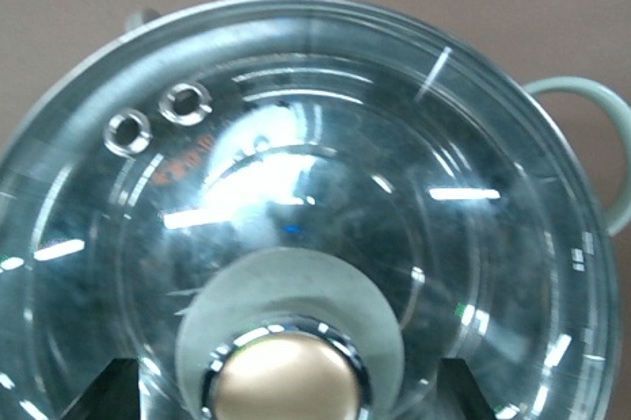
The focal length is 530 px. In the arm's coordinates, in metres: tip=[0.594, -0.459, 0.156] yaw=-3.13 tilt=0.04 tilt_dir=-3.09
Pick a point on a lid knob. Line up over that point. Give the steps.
Lid knob: at (288, 400)
Where the gripper would land: (288, 371)
Error right in the image ≈ 0.001 m
Error up in the image ≈ 0.005 m (as if seen from straight overhead; perspective puts the point's pixel below the landing spot)
Image right, in the arm's axes = (cos(yaw), sin(yaw)) = (cos(-3.13), sin(-3.13)) = (-1.000, -0.012)
Image up, in the arm's axes = (-sin(yaw), cos(yaw)) = (0.012, -1.000)
Move = error right × image right + error up × image up = 0.001 × (-1.000, -0.012) + 0.005 × (0.012, -1.000) = (-0.001, -0.005) m
Goal = tip + move = (0.594, -0.459) + (-0.001, -0.005) = (0.593, -0.464) m
Length of the move = √((-0.001)² + (-0.005)²) = 0.005 m
Lined up to begin with (within 0.02 m)? 0.005 < 0.02, so yes
